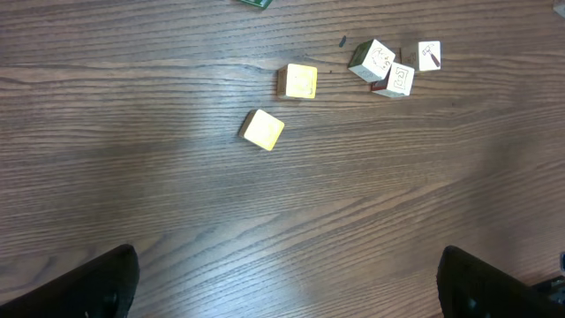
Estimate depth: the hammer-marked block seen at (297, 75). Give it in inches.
10.5 in
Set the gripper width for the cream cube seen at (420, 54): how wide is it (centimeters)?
4.0 cm
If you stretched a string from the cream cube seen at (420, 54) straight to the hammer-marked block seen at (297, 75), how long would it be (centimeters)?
14.5 cm
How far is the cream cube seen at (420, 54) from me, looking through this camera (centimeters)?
30.6 cm
